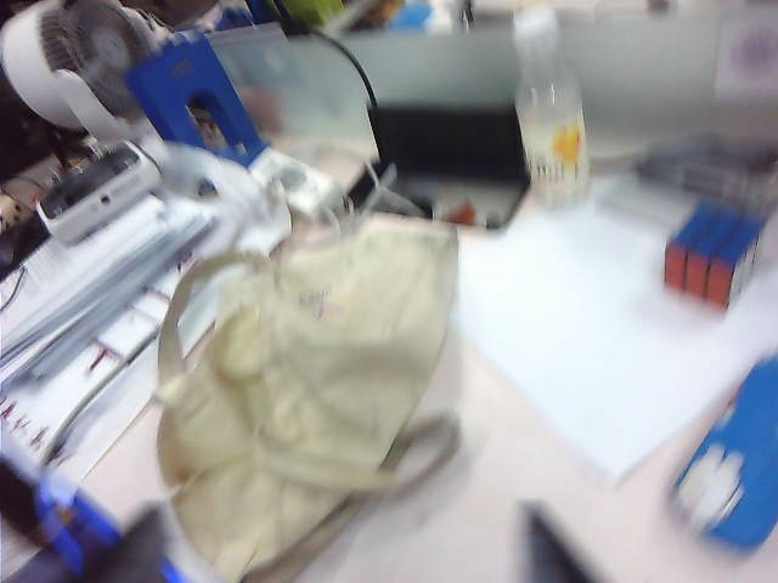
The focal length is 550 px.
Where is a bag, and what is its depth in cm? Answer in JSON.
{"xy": [304, 389], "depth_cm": 51.8}
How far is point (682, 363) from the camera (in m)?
0.46
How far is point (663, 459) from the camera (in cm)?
41.6
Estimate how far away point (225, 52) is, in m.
0.88
